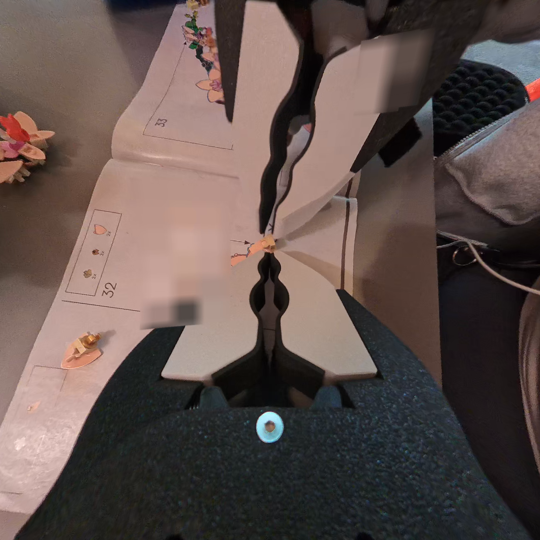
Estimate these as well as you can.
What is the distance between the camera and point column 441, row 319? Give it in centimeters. 22 cm.
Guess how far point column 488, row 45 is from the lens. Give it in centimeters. 113 cm.
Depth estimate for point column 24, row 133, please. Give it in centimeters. 14 cm.
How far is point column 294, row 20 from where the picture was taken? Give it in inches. 4 in.
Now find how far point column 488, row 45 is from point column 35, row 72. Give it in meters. 1.86 m.
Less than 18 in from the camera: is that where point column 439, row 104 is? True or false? True.
